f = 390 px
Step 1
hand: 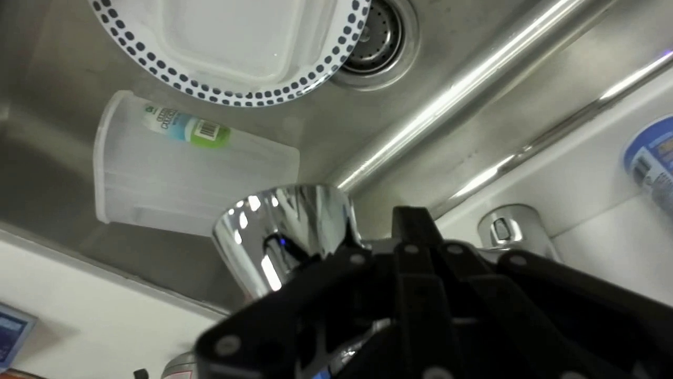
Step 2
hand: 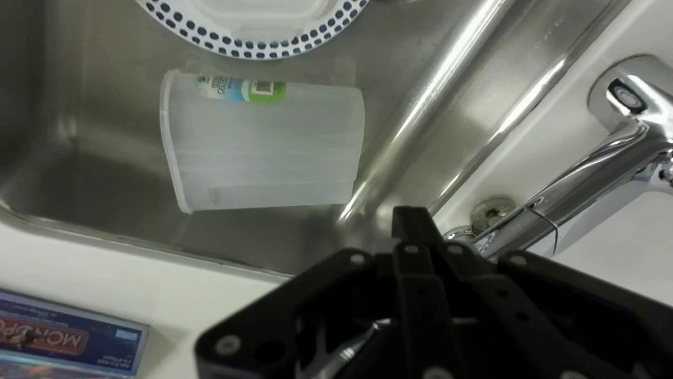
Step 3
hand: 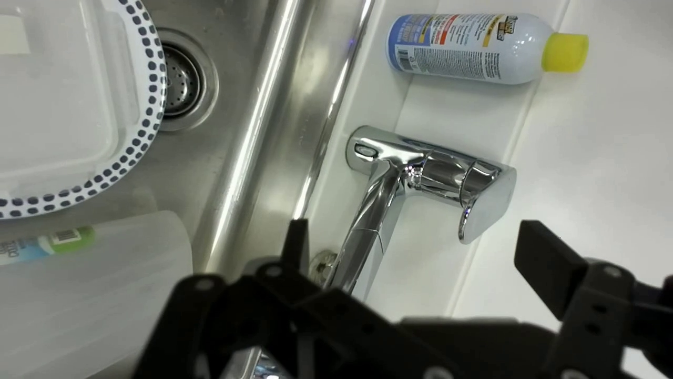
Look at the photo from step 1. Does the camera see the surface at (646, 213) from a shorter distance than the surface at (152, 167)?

yep

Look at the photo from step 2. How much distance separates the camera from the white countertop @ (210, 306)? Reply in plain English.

The depth is 0.502 meters.

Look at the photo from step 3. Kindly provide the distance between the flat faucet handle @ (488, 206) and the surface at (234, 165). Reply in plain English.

I get 0.321 meters.

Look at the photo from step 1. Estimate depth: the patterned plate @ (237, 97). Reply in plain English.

0.431 meters from the camera.

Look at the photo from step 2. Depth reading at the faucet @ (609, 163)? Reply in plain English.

Around 0.254 meters.

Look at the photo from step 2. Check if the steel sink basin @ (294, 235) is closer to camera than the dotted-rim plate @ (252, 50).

nope

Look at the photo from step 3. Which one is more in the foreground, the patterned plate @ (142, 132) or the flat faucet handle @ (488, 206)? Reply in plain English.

The flat faucet handle is nearer the lens.

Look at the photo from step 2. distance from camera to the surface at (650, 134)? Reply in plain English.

About 0.257 meters.

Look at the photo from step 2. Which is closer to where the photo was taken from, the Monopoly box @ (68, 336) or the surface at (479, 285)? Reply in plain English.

The closer one is the surface at (479, 285).

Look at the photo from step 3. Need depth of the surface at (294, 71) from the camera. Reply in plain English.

0.491 meters, roughly.

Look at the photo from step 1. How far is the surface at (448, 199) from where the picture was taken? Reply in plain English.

Approximately 0.382 meters.

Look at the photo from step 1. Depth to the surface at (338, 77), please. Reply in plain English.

About 0.428 meters from the camera.

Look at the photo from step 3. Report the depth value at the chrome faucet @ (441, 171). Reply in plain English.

Close to 0.383 meters.

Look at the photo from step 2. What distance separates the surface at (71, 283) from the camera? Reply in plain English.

About 0.449 meters from the camera.

